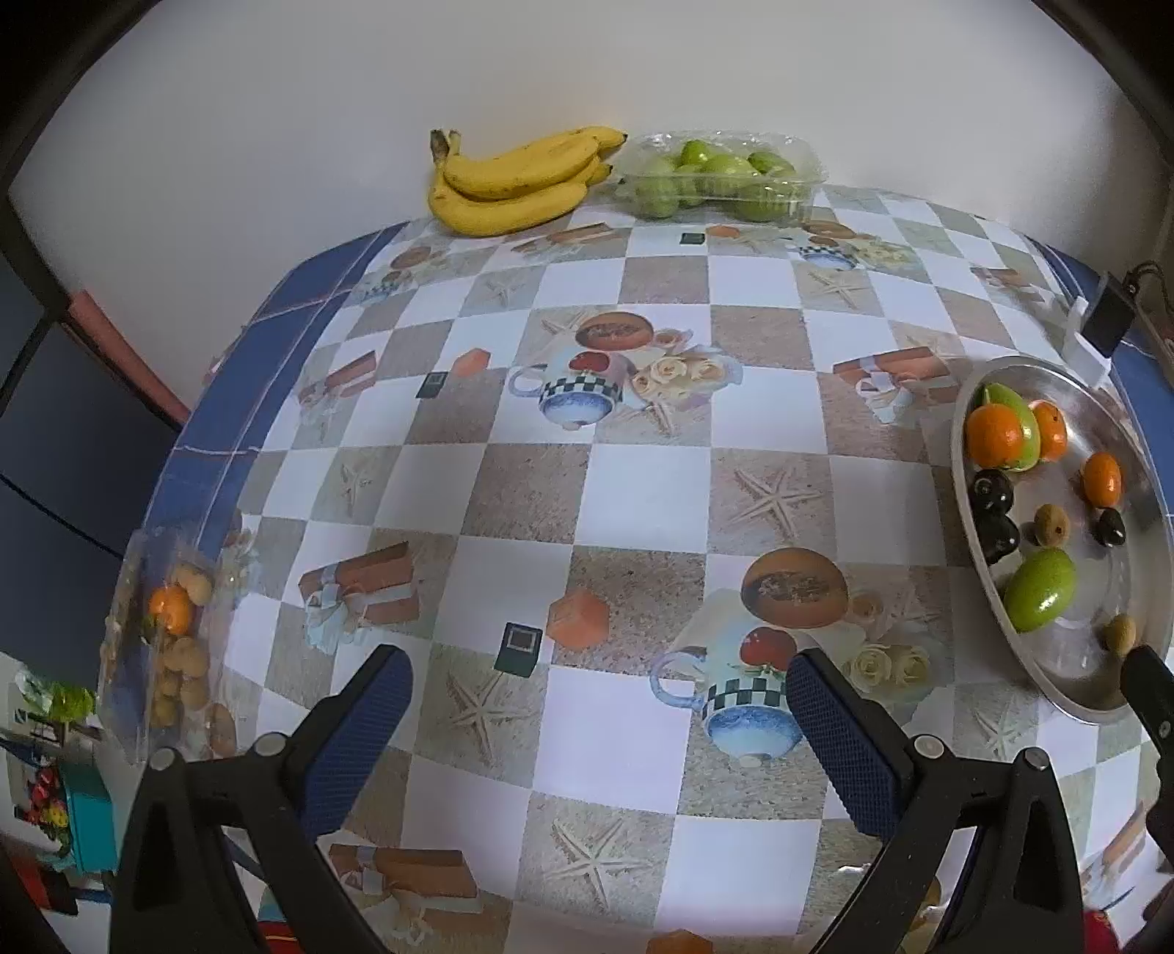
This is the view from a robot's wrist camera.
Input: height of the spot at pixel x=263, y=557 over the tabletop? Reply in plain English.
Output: It's 0.0in up.
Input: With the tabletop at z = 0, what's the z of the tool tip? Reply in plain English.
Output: The tips are 3.1in up.
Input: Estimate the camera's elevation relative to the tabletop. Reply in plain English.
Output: It's 8.2in up.
